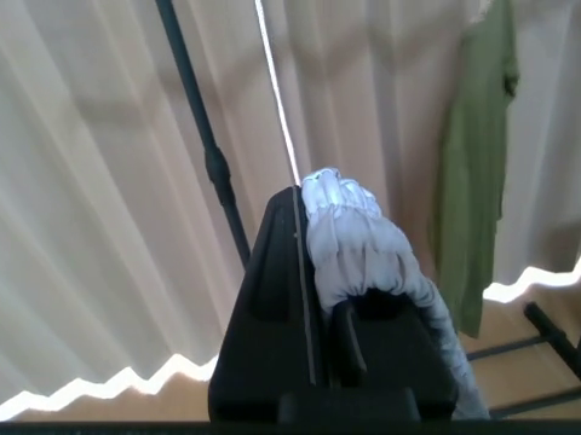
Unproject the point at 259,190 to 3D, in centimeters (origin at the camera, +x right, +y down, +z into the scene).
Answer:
(-7.4, -6.7, 94.4)

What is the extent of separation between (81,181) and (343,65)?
0.611 m

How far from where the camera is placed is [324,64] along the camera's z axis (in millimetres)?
788

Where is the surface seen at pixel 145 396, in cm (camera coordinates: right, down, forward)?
(-44.9, 55.8, 120.6)

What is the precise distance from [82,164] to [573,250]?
1369 mm

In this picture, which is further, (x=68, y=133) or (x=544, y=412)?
(x=544, y=412)

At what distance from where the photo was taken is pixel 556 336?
1087 mm

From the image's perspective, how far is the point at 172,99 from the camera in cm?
74.7

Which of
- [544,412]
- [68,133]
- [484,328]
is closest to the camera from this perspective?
[68,133]

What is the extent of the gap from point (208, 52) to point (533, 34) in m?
0.672

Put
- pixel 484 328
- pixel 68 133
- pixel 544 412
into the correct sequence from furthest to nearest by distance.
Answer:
pixel 484 328 > pixel 544 412 > pixel 68 133

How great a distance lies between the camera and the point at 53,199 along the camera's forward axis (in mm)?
850

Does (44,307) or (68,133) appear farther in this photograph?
(44,307)

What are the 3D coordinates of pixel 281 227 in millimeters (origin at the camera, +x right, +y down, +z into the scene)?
(-2, 2, 92)

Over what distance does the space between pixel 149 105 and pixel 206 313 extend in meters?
0.626

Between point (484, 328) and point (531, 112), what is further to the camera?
point (484, 328)

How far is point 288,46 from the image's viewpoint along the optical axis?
2.396 ft

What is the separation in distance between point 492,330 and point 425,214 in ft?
1.379

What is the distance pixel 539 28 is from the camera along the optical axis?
825 mm

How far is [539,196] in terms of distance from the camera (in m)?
1.066

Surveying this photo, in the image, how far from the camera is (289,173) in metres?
0.896

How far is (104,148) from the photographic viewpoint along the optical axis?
78.6 cm

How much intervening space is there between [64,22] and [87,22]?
36mm
